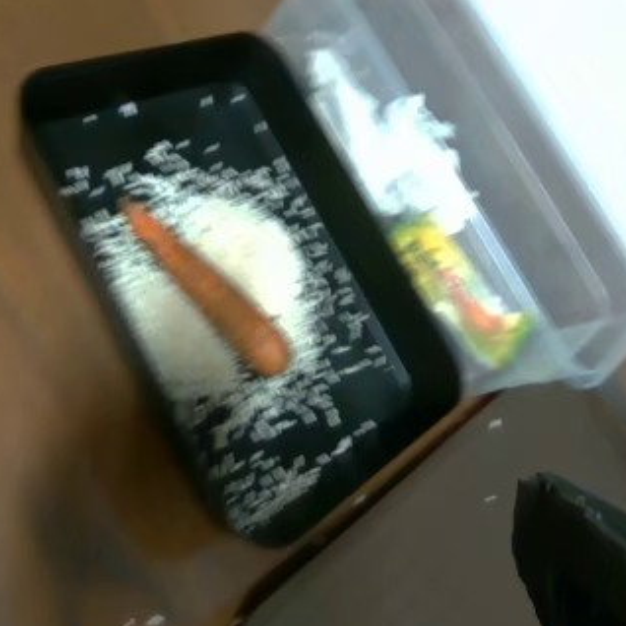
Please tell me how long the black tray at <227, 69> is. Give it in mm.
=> It's about 283 mm long.
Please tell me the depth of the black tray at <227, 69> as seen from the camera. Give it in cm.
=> Around 42.8 cm.
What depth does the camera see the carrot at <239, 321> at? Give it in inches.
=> It's 13.9 in away.
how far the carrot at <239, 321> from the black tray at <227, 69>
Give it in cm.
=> About 18.1 cm apart.
